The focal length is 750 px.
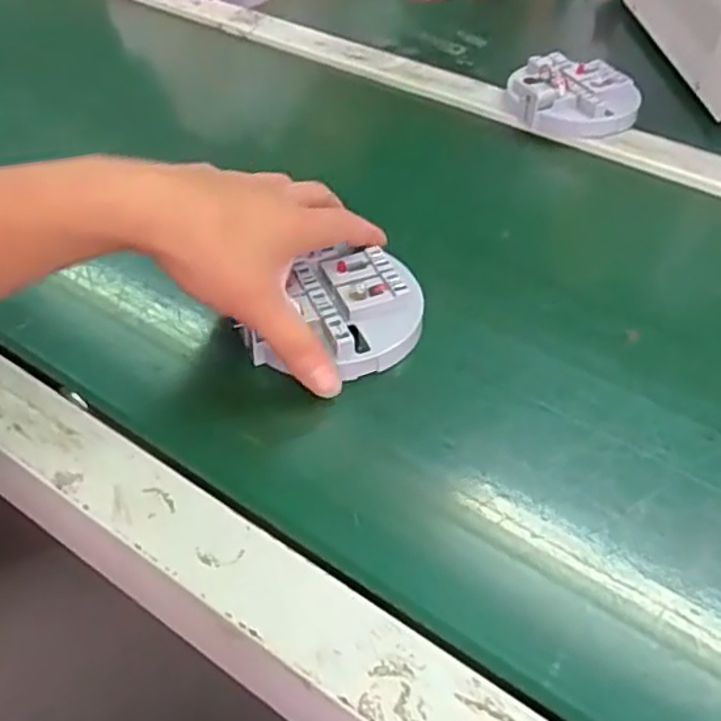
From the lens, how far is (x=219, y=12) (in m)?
0.746

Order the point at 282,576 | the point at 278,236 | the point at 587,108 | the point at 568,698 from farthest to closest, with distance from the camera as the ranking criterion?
the point at 587,108 > the point at 278,236 > the point at 282,576 > the point at 568,698

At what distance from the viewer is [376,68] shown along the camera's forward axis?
663 millimetres

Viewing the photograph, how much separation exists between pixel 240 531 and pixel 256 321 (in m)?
0.102

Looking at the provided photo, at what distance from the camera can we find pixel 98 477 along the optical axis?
34.4cm

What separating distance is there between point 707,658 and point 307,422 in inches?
7.97

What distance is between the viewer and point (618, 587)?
31.6 centimetres

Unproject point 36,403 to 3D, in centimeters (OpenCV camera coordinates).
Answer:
(-16.0, 2.1, 37.1)

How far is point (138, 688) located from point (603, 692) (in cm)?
89.0

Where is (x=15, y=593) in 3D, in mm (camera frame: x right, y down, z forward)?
(-498, 336, 1084)

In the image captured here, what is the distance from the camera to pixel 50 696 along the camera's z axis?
100.5 cm

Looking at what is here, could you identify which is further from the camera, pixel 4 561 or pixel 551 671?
pixel 4 561

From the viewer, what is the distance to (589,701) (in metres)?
0.283

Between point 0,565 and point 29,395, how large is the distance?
922 millimetres

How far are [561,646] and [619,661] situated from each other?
0.073 ft

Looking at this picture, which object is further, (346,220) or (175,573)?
(346,220)

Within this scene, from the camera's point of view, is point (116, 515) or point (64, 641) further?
point (64, 641)

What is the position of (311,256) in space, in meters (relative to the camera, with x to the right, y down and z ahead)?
(-0.029, -0.061, 0.438)

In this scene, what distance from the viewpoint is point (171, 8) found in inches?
30.03

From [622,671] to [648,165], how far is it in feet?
1.300

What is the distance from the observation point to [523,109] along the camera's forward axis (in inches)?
23.05

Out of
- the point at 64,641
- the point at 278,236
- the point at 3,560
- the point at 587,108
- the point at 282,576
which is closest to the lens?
the point at 282,576

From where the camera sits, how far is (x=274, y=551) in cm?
32.1
